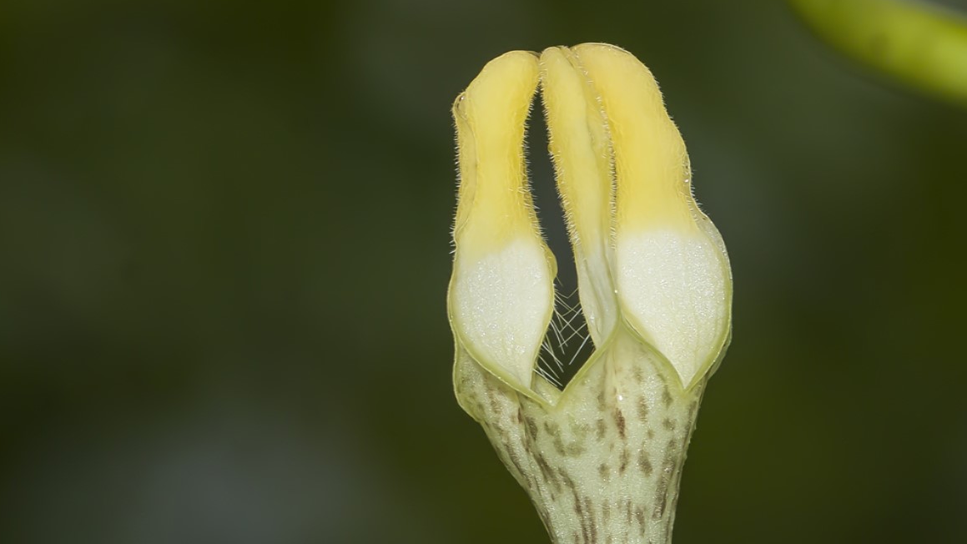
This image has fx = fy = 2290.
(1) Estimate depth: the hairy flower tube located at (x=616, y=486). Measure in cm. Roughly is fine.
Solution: about 9 centimetres
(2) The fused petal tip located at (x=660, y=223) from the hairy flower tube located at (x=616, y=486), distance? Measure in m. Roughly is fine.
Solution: about 0.01 metres
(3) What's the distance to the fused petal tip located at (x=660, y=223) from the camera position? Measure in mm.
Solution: about 90 millimetres
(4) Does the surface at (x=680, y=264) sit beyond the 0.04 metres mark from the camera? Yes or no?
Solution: yes
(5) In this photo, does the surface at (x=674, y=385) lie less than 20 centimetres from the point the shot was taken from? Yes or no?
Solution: yes
